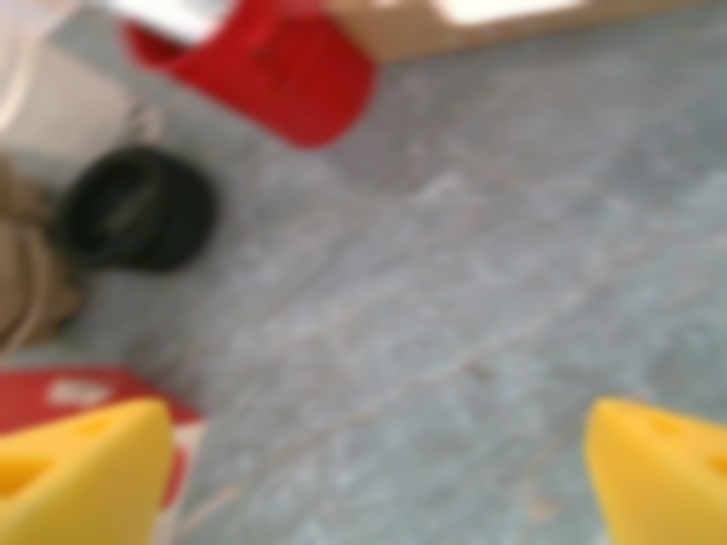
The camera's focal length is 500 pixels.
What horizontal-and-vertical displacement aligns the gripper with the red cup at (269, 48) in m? Left by 0.05 m, up by 0.05 m
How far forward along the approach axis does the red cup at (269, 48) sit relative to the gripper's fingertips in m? 0.19 m
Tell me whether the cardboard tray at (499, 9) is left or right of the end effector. Right
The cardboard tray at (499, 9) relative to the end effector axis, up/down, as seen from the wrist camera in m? Up by 0.06 m
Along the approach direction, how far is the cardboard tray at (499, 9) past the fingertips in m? 0.23 m
